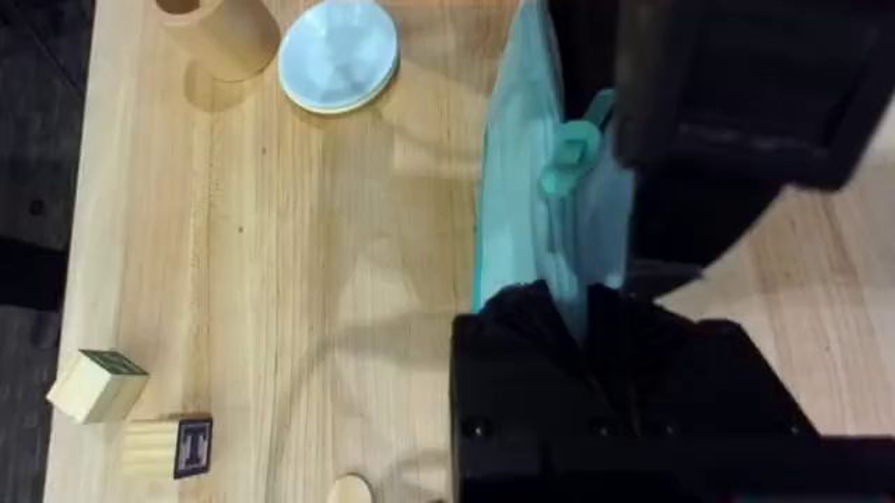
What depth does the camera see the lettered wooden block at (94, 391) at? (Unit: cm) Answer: 27.3 centimeters
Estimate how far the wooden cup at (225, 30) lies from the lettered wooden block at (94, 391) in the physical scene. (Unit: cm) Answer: 21.9 centimeters
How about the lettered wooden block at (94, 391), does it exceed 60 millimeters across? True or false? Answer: False
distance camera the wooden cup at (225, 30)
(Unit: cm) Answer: 30.6 centimeters
